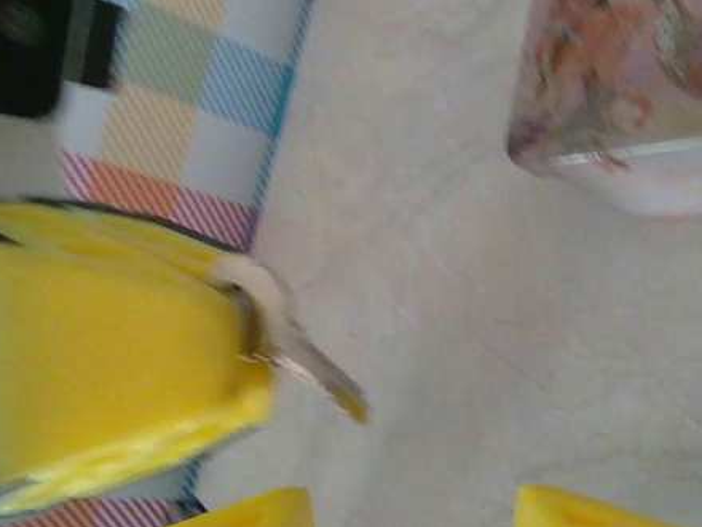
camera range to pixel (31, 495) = 9.3 cm.
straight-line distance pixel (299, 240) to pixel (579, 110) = 39.1 cm.
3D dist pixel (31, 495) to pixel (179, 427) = 2.5 cm.
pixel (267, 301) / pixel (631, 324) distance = 24.2 cm.
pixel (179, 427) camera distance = 8.9 cm.
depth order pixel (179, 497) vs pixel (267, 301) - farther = Pixel (179, 497).
